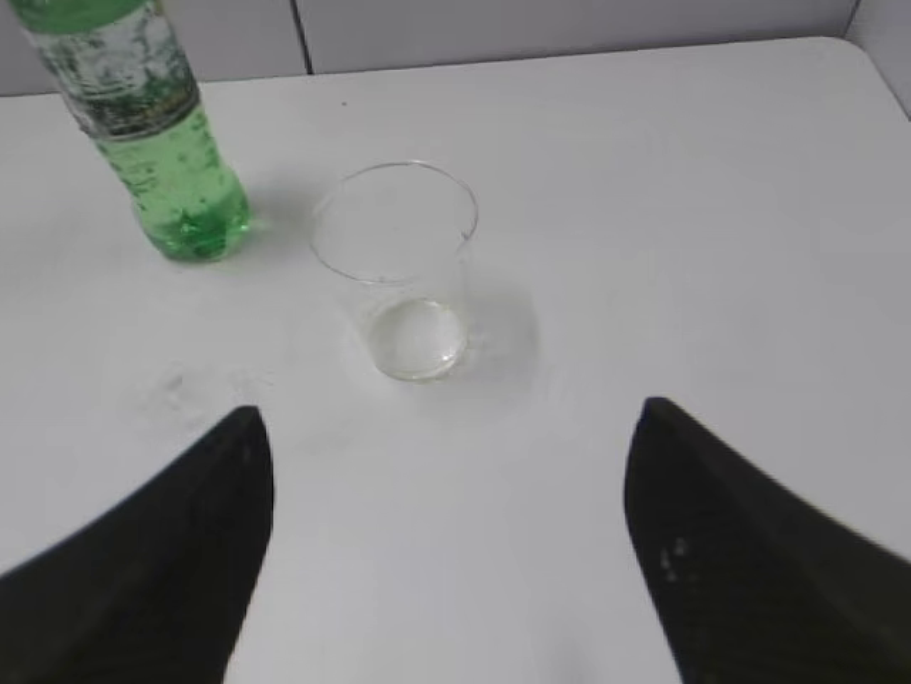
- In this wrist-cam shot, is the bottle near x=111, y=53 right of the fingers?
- no
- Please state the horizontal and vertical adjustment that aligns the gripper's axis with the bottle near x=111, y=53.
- The gripper should go 5.5 in to the left and 2.0 in up.
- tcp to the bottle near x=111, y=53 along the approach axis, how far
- I'd say 8.7 in.
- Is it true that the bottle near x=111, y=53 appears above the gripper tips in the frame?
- Yes.
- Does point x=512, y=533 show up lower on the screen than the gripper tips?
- Yes.
